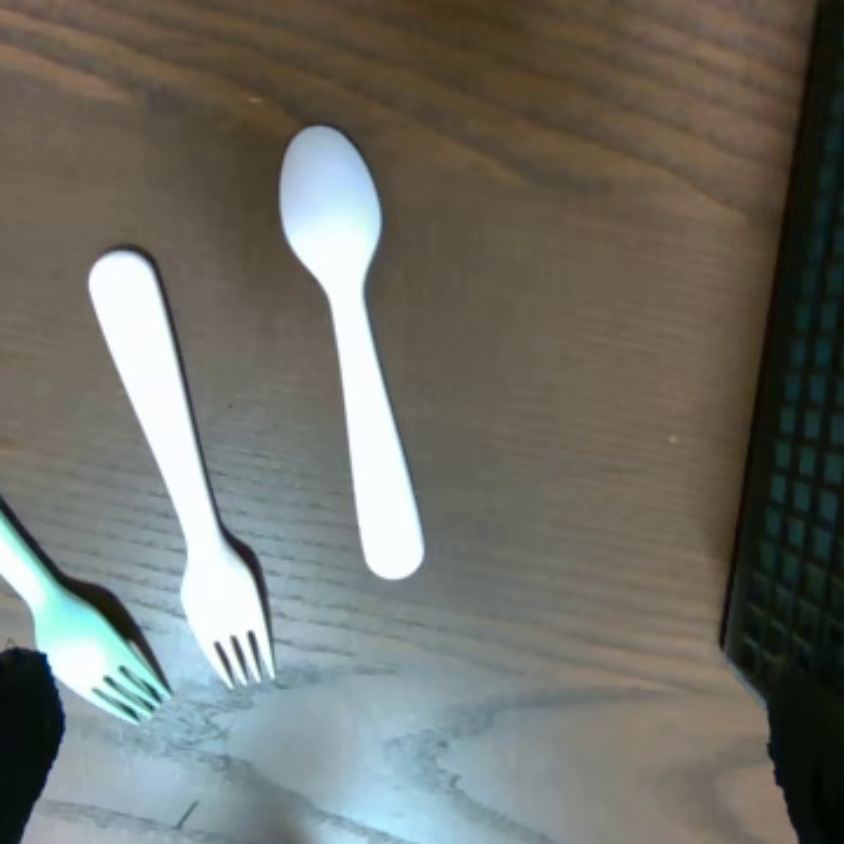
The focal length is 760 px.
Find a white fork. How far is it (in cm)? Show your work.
Location: (221, 596)
Edges: (118, 252), (245, 682)
Apparent span = √((245 - 118)² + (682 - 252)²) = 448 px
True span ≈ 15.9 cm
Distance = focal length × true span / apparent span = 760 × 15.9 / 448 = 27.0 cm
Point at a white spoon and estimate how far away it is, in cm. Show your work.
Location: (331, 207)
Edges: (309, 127), (418, 566)
Apparent span = √((418 - 309)² + (566 - 127)²) = 452 px
True span ≈ 16.0 cm
Distance = focal length × true span / apparent span = 760 × 16.0 / 452 = 26.9 cm
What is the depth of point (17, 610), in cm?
26.9
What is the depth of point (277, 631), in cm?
28.0
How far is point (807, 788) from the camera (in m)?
0.086
